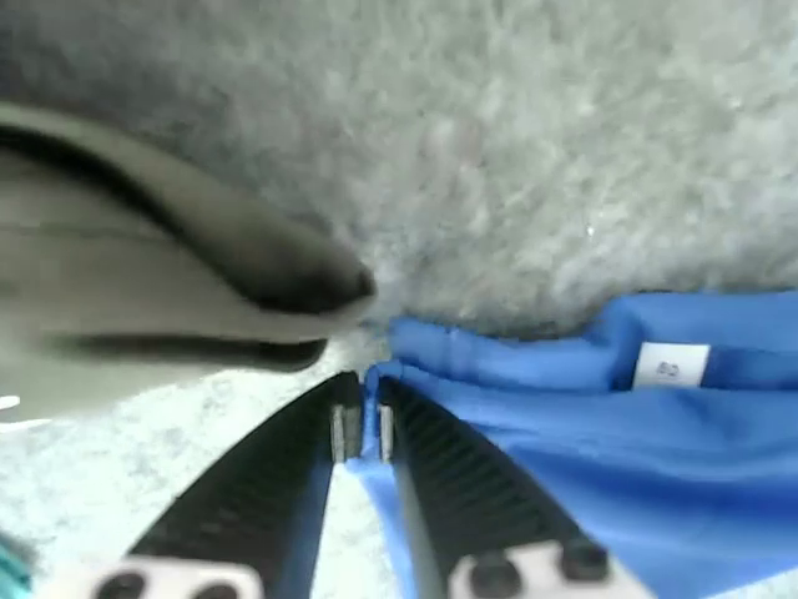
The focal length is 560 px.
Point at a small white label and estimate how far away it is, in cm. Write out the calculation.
Pixel: (666, 365)
Endpoints: (637, 364), (704, 367)
Size in the image = √((704 − 637)² + (367 − 364)²) = 67 px
True size ≈ 1.6 cm
Depth = focal length × true size ÷ size in the image = 560 × 1.6 ÷ 67 = 13.4 cm
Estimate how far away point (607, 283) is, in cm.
12.7
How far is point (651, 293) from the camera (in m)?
0.128
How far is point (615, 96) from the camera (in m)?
0.099
